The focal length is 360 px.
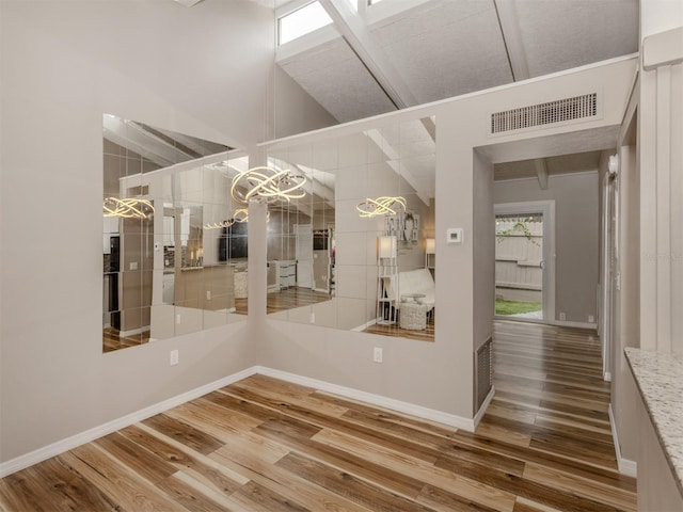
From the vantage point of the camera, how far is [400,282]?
306 cm

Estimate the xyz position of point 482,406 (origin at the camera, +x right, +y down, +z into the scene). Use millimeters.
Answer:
(1164, 1243, 2971)

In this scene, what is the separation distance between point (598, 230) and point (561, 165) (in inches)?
51.0

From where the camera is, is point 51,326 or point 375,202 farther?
point 375,202

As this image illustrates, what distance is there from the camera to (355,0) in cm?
353

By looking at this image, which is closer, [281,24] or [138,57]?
[138,57]

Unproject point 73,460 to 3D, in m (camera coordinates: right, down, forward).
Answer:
(-1.74, 1.33, 2.34)

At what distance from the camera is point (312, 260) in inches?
141

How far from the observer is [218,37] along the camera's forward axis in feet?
11.3

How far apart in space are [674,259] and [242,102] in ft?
12.0

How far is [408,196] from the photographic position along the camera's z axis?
2977 mm

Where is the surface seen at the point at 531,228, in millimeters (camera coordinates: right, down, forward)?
(4010, -573, 7598)

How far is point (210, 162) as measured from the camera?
3385 mm

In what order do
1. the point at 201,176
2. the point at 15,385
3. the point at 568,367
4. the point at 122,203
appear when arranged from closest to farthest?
the point at 15,385 < the point at 122,203 < the point at 201,176 < the point at 568,367

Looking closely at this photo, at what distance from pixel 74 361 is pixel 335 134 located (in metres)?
2.74

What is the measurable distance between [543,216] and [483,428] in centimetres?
513

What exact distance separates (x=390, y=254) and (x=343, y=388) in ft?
4.35

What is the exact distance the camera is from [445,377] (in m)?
2.82

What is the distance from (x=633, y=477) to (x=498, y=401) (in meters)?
1.12

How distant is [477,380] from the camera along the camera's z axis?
2.82 metres

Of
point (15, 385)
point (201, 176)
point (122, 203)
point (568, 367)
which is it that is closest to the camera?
point (15, 385)

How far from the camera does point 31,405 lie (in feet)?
7.54

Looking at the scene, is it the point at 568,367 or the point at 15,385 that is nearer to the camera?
the point at 15,385
